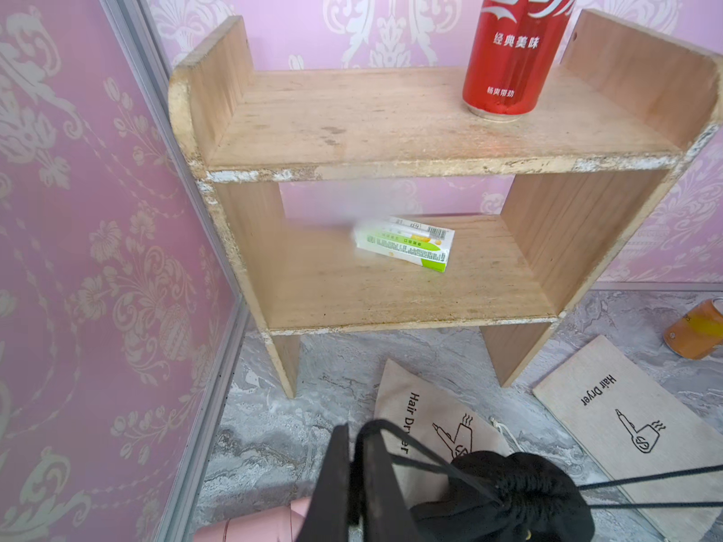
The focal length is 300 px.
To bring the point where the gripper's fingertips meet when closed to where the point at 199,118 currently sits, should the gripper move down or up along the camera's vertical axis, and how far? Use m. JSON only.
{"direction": "up", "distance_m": 0.151}

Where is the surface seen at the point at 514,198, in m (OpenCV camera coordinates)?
(0.239, -0.106, 0.479)

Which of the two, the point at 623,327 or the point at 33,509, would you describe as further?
the point at 623,327

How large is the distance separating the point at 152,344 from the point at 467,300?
454mm

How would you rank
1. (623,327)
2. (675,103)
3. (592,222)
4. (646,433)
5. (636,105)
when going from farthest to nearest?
(623,327) → (646,433) → (592,222) → (636,105) → (675,103)

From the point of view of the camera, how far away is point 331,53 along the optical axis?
41.6 centimetres

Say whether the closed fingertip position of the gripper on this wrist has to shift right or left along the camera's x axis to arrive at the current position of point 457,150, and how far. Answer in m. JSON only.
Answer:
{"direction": "right", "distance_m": 0.077}

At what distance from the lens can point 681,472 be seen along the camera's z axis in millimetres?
472

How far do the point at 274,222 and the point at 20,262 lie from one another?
9.78 inches

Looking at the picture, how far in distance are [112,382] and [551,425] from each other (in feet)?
2.136

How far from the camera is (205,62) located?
230mm

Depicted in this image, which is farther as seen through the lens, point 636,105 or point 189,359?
point 189,359

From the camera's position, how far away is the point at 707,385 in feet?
1.846

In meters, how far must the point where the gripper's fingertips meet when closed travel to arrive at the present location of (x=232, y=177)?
0.201

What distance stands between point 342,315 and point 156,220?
308 millimetres

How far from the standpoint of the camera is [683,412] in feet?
1.738

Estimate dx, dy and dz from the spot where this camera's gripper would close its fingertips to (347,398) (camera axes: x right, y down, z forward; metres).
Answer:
(-0.024, 0.162, 0.448)

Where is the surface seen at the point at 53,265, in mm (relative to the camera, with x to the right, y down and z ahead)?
(-303, -5, 294)

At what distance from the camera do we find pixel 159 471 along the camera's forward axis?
46.3cm

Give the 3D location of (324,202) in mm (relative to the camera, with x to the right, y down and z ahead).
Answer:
(-71, -124, 581)

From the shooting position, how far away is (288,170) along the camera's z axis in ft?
0.754

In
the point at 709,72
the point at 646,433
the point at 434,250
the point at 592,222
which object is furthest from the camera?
the point at 646,433

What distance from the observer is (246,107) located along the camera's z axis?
29.1cm

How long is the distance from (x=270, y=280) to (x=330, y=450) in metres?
0.334

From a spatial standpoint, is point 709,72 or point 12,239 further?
point 12,239

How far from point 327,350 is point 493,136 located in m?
0.464

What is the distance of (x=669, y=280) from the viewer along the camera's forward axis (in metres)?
0.730
